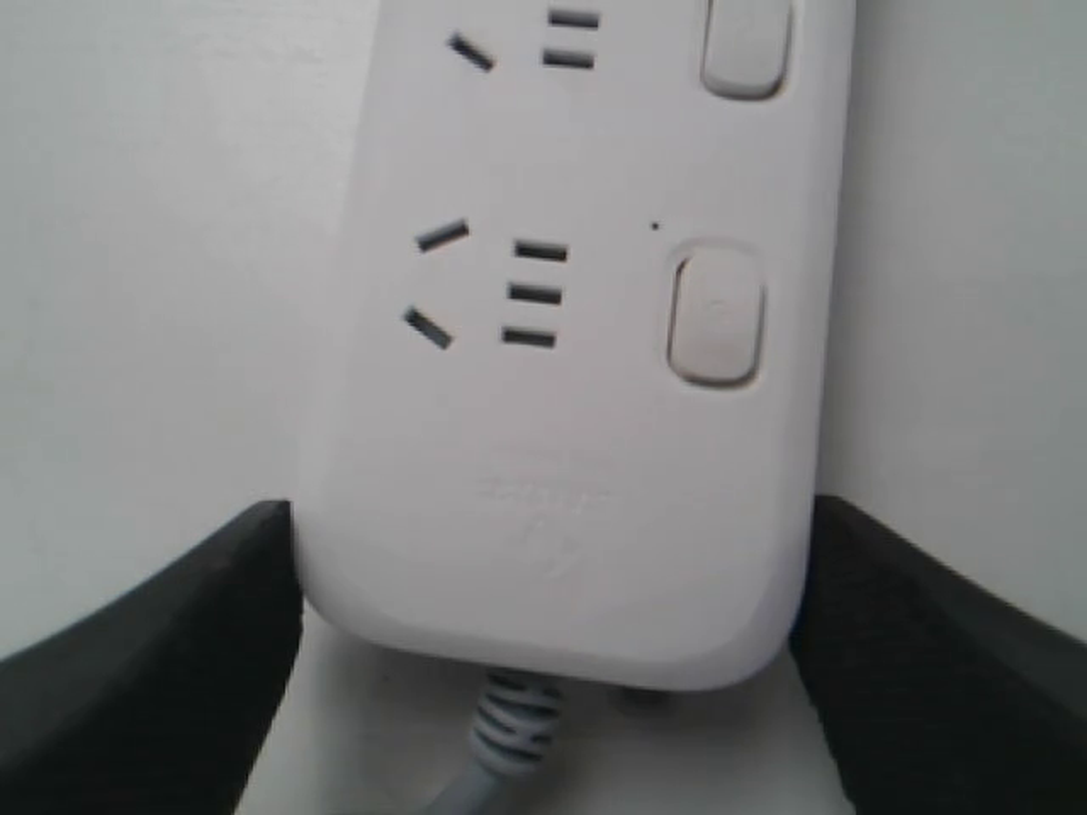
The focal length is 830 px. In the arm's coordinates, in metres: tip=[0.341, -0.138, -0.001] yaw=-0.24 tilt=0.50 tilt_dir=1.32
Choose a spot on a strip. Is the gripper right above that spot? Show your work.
Strip: pixel (563, 425)
Where the gripper would land: (552, 592)
Gap right in the picture ≈ 0.001 m
Gap up in the picture ≈ 0.022 m
Picture right, in the arm's axes = (cos(yaw), sin(yaw)) = (cos(-0.24), sin(-0.24)) = (0.971, -0.238)
Picture up, in the arm's axes = (-sin(yaw), cos(yaw)) = (0.238, 0.971)
Move = gap right × picture right + gap up × picture up = 0.001 × (0.971, -0.238) + 0.022 × (0.238, 0.971) = (0.006, 0.021) m
New position = tip + move = (0.341, -0.138) + (0.006, 0.021) = (0.347, -0.117) m
Distance to move = √(0.006² + 0.021²) = 0.022 m
Lined up (within 0.02 m)? 0.022 ≥ 0.02, so no
